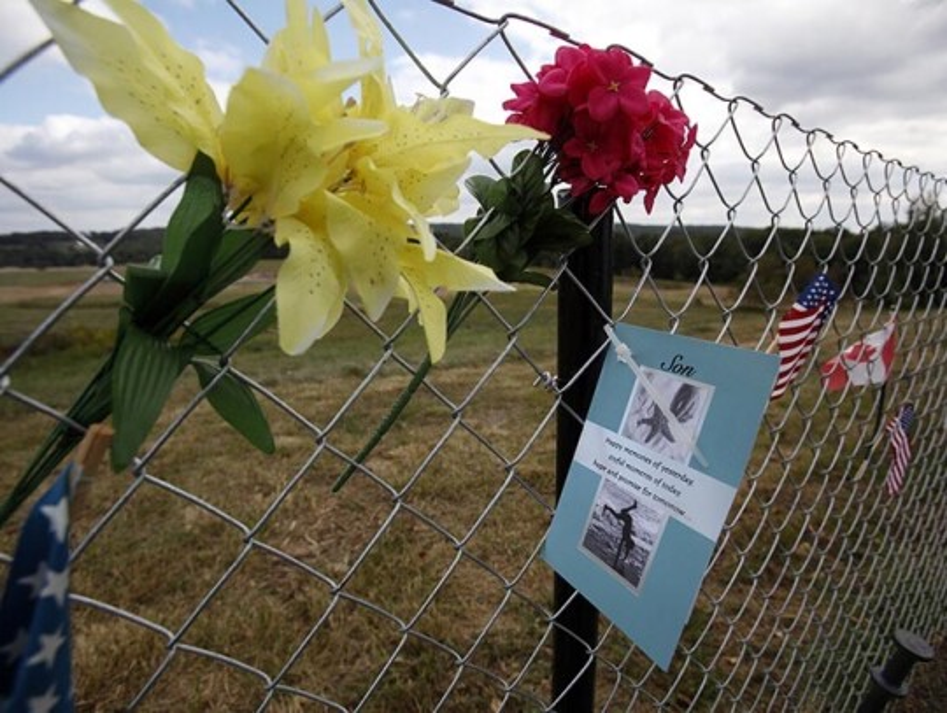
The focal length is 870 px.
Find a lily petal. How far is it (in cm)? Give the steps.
Location: (444, 135)
Edge pixels: (379, 142), (542, 134)
Span in pixels = √((542 − 379)² + (142 − 134)²) = 163 px
Actual span ≈ 9.8 cm
Distance from the camera = focal length × actual span / span in pixels = 870 × 9.8 / 163 = 52.3 cm
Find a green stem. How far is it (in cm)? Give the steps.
Location: (409, 389)
Edge pixels: (337, 491), (472, 295)
Span in pixels = √((472 − 337)² + (491 − 295)²) = 238 px
Actual span ≈ 19.3 cm
Distance from the camera = focal length × actual span / span in pixels = 870 × 19.3 / 238 = 70.6 cm
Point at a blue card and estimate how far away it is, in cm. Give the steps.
Location: (656, 479)
Edge pixels: (614, 622), (698, 342)
Span in pixels = √((698 − 614)² + (622 − 342)²) = 292 px
Actual span ≈ 25.6 cm
Distance from the camera = focal length × actual span / span in pixels = 870 × 25.6 / 292 = 76.3 cm
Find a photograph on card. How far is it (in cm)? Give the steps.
Location: (623, 533)
Edge pixels: (609, 479), (635, 591)
Span in pixels = √((635 − 609)² + (591 − 479)²) = 115 px
Actual span ≈ 10.3 cm
Distance from the camera = focal length × actual span / span in pixels = 870 × 10.3 / 115 = 77.9 cm
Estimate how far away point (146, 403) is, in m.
0.49
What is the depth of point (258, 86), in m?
0.45
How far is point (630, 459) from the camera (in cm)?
78.3
